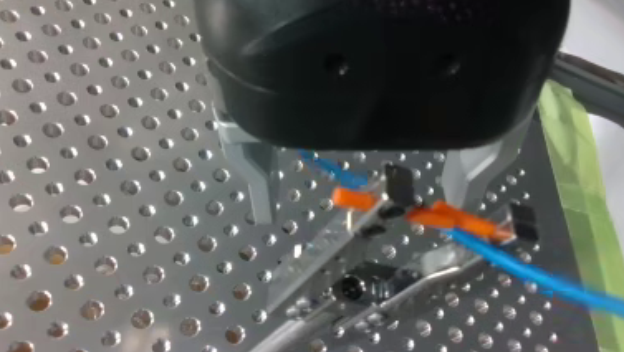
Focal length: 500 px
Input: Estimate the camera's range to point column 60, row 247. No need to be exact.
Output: 22 centimeters from the camera.
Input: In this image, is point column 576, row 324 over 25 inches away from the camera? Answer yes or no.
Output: No
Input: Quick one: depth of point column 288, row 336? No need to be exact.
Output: 15 centimeters, roughly.
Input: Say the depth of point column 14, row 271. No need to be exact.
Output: Around 21 centimeters.
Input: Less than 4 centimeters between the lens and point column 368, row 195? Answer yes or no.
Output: No
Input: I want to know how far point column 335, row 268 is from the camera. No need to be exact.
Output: Approximately 10 centimeters.
